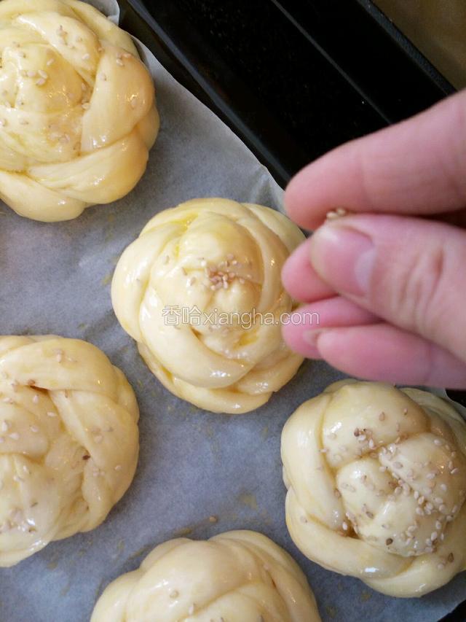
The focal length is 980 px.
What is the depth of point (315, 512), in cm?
40.0
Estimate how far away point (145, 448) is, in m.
0.44
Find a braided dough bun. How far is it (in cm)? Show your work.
Location: (202, 286)
Endpoints: (196, 200), (226, 411)
Apparent size = sqrt((226 - 196)**2 + (411 - 200)**2) = 213 px
Actual size ~ 8.8 cm
Depth = focal length * actual size / apparent size = 980 * 8.8 / 213 = 40.5 cm
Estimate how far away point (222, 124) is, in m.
0.44
